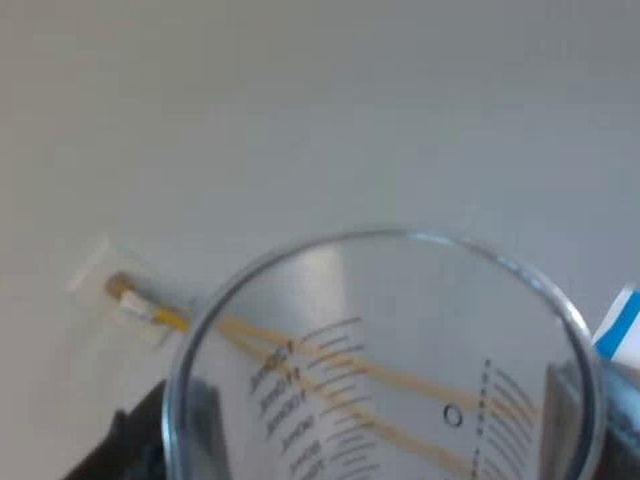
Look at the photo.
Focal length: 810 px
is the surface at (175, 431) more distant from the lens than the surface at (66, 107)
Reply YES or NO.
NO

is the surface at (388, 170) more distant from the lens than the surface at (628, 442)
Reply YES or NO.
YES

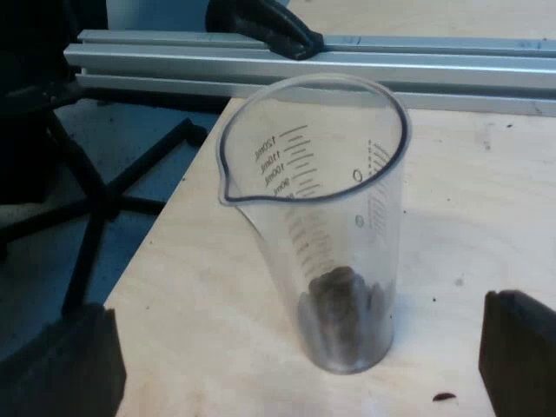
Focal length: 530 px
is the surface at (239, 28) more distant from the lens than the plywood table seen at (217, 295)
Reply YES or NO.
YES

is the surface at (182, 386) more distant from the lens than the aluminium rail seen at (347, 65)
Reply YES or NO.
NO

